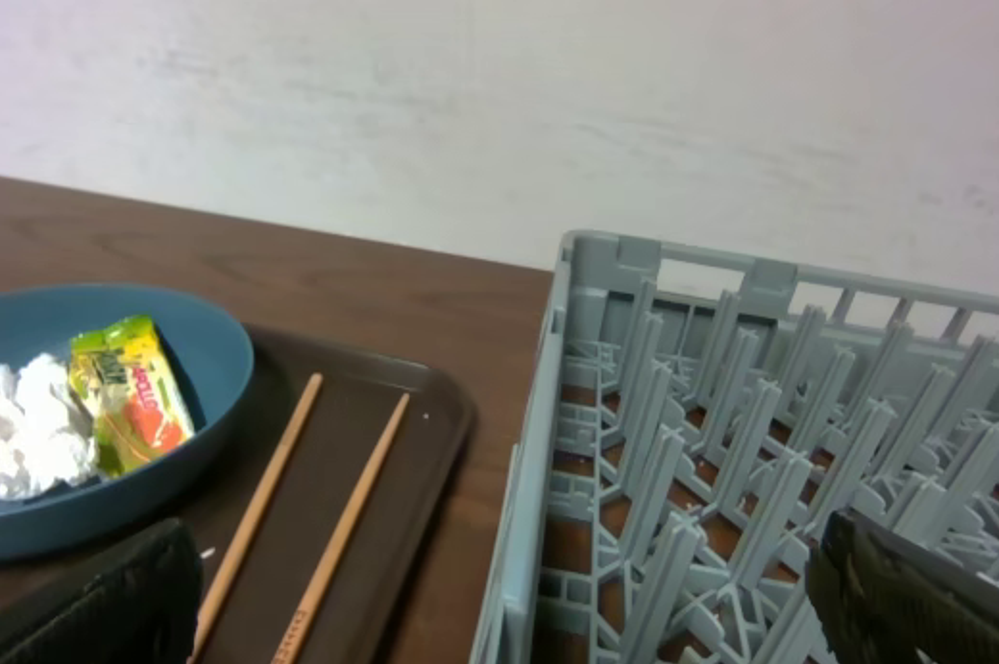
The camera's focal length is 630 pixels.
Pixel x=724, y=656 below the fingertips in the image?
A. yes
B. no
A

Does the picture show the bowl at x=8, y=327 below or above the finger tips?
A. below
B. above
B

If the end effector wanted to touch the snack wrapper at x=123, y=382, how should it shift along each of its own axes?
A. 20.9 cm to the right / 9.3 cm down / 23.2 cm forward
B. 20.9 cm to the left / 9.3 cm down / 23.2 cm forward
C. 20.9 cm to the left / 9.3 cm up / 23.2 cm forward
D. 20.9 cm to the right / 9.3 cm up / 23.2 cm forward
B

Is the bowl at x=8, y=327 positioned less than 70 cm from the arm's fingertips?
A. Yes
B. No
A

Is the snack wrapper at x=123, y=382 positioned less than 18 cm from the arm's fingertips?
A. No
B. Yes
A

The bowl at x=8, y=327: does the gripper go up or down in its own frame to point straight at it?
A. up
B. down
B

